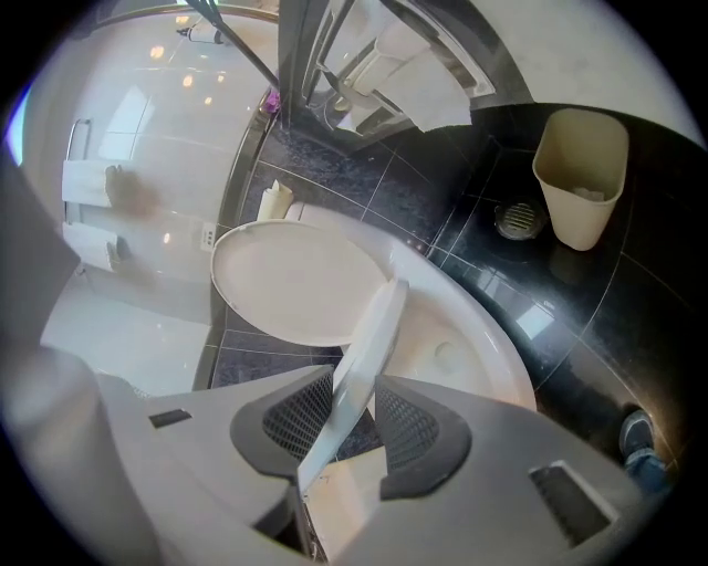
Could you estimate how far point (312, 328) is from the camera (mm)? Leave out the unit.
479
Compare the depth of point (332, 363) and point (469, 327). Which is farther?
point (332, 363)
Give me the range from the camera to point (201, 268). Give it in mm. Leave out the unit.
483
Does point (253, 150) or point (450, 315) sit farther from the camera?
point (253, 150)
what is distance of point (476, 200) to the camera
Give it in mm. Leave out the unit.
604
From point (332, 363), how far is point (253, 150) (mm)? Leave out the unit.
905
